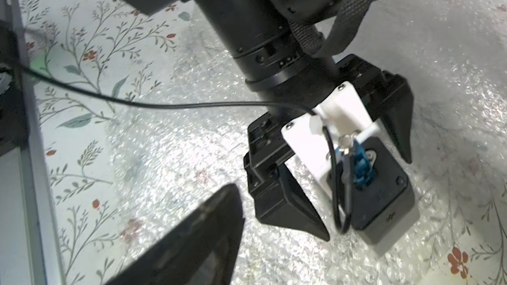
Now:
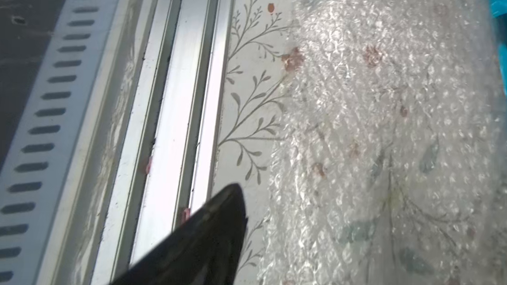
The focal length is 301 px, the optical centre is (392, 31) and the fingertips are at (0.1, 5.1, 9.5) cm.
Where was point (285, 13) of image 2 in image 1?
[111, 199]
